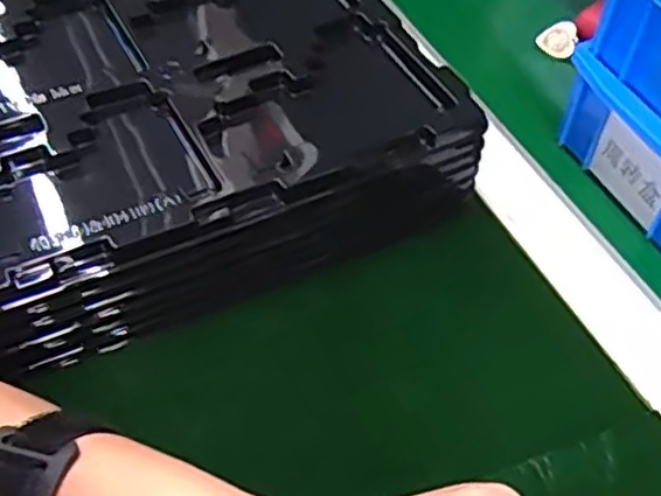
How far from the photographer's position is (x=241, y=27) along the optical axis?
0.472 m

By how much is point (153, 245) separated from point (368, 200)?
110mm

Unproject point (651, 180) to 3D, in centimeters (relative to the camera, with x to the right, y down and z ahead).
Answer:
(16.9, -3.5, 42.4)

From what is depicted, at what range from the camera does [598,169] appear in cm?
44.9

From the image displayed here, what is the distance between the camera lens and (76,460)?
0.254m

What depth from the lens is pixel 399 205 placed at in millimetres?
398

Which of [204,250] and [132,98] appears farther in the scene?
[132,98]

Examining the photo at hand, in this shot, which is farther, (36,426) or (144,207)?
(144,207)

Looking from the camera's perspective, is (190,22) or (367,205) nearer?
(367,205)

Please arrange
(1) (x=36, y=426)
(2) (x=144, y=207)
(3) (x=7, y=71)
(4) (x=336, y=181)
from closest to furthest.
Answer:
(1) (x=36, y=426), (2) (x=144, y=207), (4) (x=336, y=181), (3) (x=7, y=71)

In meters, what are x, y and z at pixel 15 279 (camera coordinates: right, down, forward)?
(-0.129, 0.013, 0.312)

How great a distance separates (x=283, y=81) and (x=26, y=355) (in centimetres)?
18.9

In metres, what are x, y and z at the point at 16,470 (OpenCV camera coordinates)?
(-0.104, 0.074, 0.248)

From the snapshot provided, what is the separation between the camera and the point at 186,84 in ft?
1.339

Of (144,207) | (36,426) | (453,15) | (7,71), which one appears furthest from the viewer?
(453,15)

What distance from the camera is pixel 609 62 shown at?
427 mm

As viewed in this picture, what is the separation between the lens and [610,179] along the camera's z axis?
17.55 inches

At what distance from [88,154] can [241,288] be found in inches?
3.88

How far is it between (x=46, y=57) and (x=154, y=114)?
8.0 centimetres

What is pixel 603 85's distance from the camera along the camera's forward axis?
43.1 cm

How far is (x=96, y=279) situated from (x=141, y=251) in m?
0.023

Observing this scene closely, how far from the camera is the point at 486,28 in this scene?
1068 millimetres

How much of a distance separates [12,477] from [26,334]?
0.095 metres
